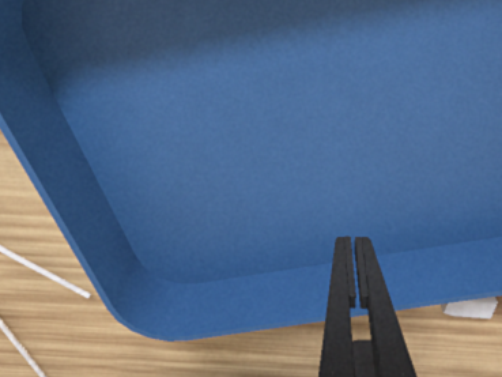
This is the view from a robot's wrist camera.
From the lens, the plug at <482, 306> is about 302 millimeters away.
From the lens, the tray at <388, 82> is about 235 millimeters away.
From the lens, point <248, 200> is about 270 millimeters away.
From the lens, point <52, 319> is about 323 millimeters away.
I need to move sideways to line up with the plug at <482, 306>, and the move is 96 millimeters to the right.
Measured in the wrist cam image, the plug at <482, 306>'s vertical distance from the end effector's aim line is 154 millimeters down.
